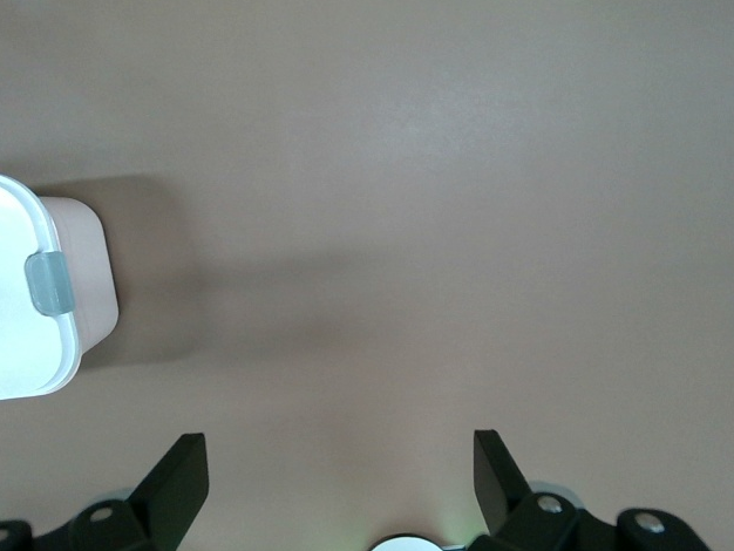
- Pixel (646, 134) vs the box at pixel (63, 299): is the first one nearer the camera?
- No
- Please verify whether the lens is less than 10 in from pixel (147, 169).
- No
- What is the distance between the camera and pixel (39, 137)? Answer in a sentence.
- The z-distance from the camera to pixel (39, 137) is 23.0 in.
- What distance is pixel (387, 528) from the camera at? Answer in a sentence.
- The z-distance from the camera to pixel (387, 528) is 27.1 in.
